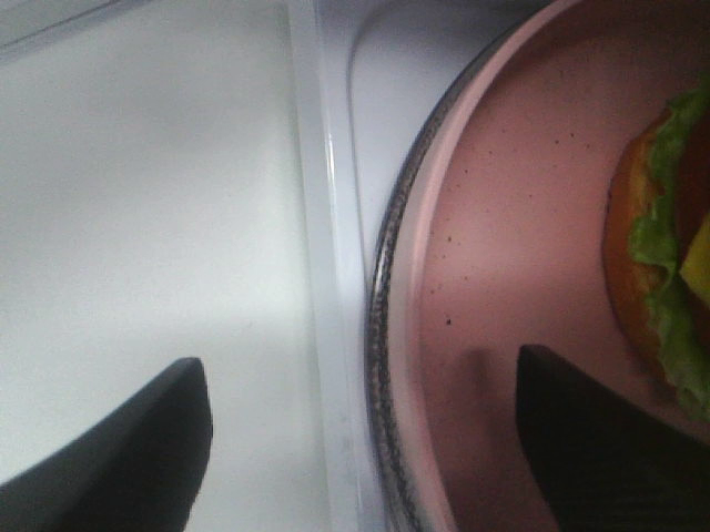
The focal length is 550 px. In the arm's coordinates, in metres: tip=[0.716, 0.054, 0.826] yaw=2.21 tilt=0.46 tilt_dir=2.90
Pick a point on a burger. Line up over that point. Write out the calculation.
Burger: at (666, 256)
Spot straight below the gripper: (266, 313)
Gap right in the picture ≈ 0.084 m
Gap up in the picture ≈ 0.028 m
Picture right, in the arm's axes = (cos(yaw), sin(yaw)) = (cos(2.21), sin(2.21)) = (-0.597, 0.803)
Picture up, in the arm's axes = (-sin(yaw), cos(yaw)) = (-0.803, -0.597)
Move = gap right · picture right + gap up · picture up = 0.084 · (-0.597, 0.803) + 0.028 · (-0.803, -0.597) = (-0.073, 0.051) m
Goal = tip + move = (0.716, 0.054) + (-0.073, 0.051) = (0.643, 0.105) m
Length of the move = √((-0.073)² + 0.051²) = 0.089 m
Lined up before moving (within 0.02 m)? 0.089 ≥ 0.02, so no
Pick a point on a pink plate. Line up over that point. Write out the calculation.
Pink plate: at (499, 256)
Spot straight below the gripper: (266, 313)
Gap right in the picture ≈ 0.057 m
Gap up in the picture ≈ 0.025 m
Picture right, in the arm's axes = (cos(yaw), sin(yaw)) = (cos(2.21), sin(2.21)) = (-0.597, 0.803)
Picture up, in the arm's axes = (-sin(yaw), cos(yaw)) = (-0.803, -0.597)
Move = gap right · picture right + gap up · picture up = 0.057 · (-0.597, 0.803) + 0.025 · (-0.803, -0.597) = (-0.054, 0.031) m
Goal = tip + move = (0.716, 0.054) + (-0.054, 0.031) = (0.662, 0.085) m
Length of the move = √((-0.054)² + 0.031²) = 0.062 m
Lined up before moving (within 0.02 m)? 0.062 ≥ 0.02, so no
